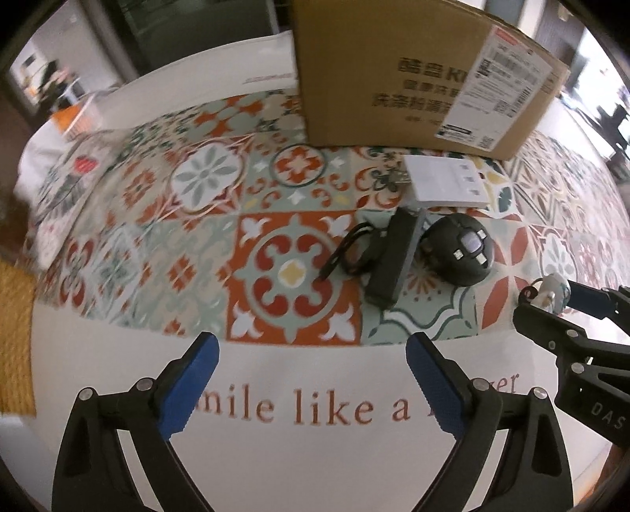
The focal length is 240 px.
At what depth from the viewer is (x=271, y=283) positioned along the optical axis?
6.66 inches

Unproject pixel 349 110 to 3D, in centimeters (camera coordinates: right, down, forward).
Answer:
(2.9, -12.3, 15.9)

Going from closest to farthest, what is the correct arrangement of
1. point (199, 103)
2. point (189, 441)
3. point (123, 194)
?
point (189, 441) → point (123, 194) → point (199, 103)

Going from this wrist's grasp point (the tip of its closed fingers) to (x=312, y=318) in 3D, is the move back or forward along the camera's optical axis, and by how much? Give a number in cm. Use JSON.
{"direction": "forward", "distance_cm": 3.0}

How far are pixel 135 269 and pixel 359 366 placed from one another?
209 mm

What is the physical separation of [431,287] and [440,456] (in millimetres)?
133

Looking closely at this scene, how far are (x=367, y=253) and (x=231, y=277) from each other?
99 mm

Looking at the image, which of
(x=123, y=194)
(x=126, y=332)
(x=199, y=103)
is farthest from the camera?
(x=199, y=103)

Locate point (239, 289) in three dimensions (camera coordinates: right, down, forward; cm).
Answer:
(-5.3, 1.5, 17.0)

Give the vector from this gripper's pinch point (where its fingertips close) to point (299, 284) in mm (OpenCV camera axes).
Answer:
(-9, -24, 37)

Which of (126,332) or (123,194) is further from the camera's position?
(123,194)

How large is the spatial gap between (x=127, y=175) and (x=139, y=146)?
0.178 ft

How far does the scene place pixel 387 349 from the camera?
0.493 ft

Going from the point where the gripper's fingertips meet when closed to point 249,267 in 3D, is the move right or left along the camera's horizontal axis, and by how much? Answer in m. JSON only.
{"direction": "left", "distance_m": 0.046}

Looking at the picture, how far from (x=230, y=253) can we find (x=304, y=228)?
2.37 inches

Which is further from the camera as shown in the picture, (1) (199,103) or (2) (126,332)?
(1) (199,103)

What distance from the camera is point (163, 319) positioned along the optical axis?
166 millimetres

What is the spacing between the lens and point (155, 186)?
0.688 feet

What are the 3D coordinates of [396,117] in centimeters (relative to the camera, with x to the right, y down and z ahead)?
(6.9, -12.3, 16.2)

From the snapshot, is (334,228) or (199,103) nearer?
(334,228)

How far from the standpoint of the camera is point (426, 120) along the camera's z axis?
0.160 m

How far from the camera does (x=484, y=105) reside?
5.06 inches

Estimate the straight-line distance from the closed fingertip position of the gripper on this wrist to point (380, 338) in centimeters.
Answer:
5.2

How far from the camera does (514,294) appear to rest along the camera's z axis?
15.2 cm

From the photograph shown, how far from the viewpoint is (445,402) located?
2.69 inches

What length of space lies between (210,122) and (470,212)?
29.7 cm

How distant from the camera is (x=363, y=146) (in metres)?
0.203
